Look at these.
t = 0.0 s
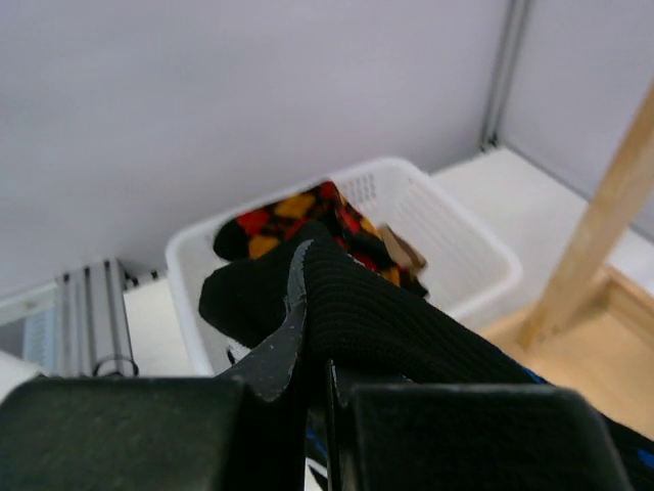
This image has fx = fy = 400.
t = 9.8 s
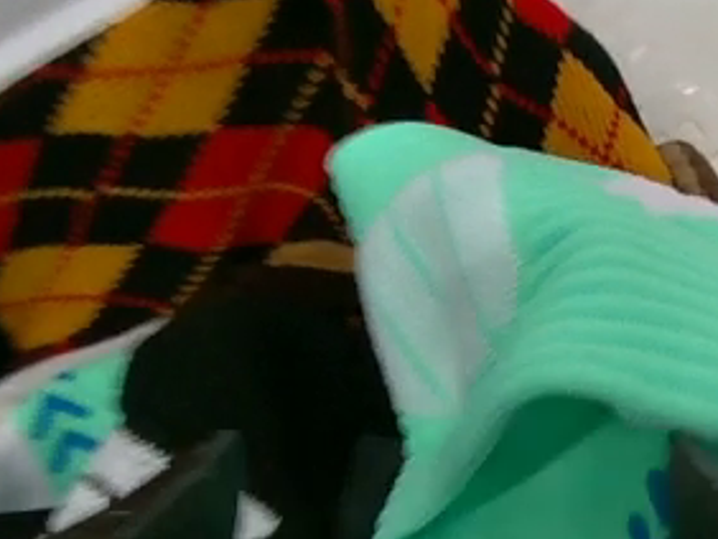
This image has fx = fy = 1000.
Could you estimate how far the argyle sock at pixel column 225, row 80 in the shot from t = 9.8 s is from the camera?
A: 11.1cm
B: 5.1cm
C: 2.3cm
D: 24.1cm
D

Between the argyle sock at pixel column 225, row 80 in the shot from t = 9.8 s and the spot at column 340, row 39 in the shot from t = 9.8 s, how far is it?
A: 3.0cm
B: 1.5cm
A

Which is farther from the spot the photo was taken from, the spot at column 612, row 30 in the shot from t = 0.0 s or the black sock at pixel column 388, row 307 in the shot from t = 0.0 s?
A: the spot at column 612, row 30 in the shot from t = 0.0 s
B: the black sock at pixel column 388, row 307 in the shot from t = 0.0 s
A

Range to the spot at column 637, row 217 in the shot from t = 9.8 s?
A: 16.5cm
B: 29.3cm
A

